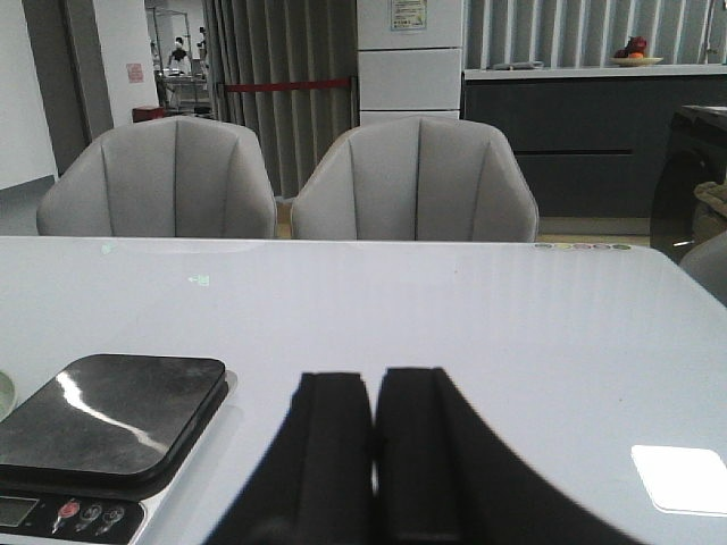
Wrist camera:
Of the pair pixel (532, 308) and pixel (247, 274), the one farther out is pixel (247, 274).
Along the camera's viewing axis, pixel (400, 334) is 59 cm out.
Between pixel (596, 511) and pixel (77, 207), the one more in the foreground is pixel (596, 511).
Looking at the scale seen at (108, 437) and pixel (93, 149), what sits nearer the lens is the scale seen at (108, 437).
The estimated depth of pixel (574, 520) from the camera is 7 cm.
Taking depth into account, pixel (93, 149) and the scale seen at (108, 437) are 97 cm apart.
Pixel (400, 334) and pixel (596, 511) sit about 27 cm from each other.
